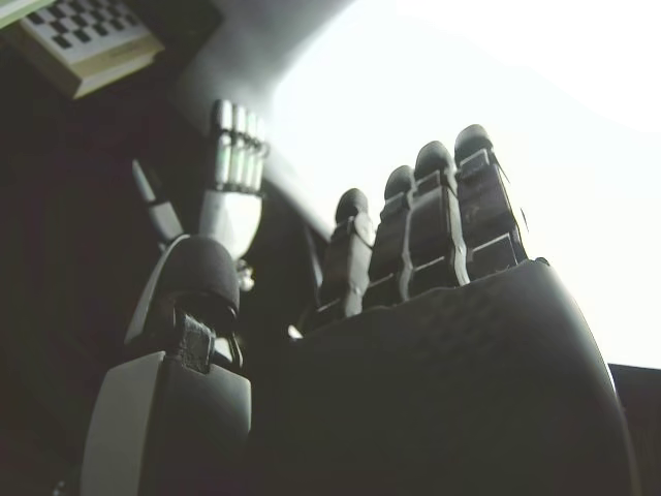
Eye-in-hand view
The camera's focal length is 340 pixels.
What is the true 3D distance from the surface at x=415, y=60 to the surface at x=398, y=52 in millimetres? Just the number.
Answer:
21
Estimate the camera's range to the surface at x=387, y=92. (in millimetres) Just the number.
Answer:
413
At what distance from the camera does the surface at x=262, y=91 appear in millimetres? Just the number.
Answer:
495
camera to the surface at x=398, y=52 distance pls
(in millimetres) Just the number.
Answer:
372
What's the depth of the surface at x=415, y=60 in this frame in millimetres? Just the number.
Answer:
370
